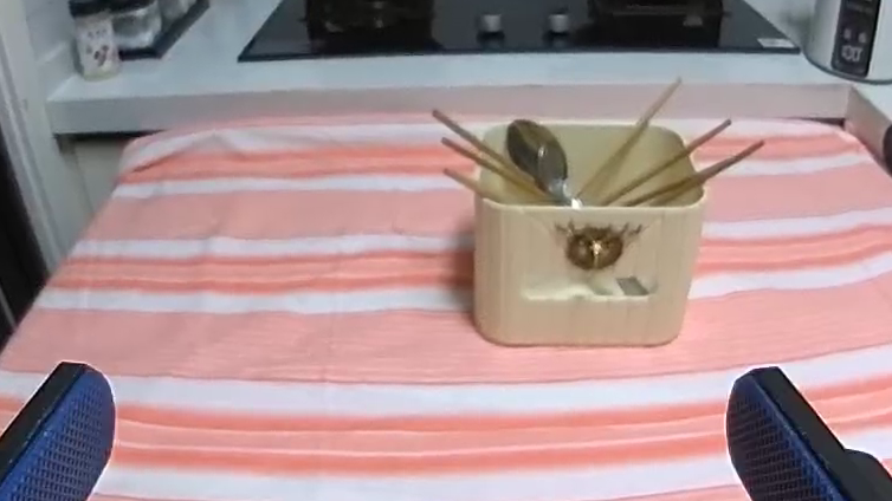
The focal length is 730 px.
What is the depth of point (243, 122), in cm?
84.9
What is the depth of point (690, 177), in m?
0.496
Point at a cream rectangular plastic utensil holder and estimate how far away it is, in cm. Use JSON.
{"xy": [538, 295], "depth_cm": 51.0}
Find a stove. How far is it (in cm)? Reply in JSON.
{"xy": [348, 7], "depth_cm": 103.8}
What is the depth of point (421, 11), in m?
1.051
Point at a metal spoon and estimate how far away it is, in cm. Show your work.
Position in the image: (531, 145)
Edges: (509, 124), (568, 183)
Apparent span = sqrt((568 - 509)^2 + (183 - 124)^2) = 83 px
Actual span: about 6.7 cm
Distance from the camera = focal length * actual span / apparent span = 730 * 6.7 / 83 = 58.9 cm
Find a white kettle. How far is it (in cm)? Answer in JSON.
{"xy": [867, 18], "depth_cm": 75.7}
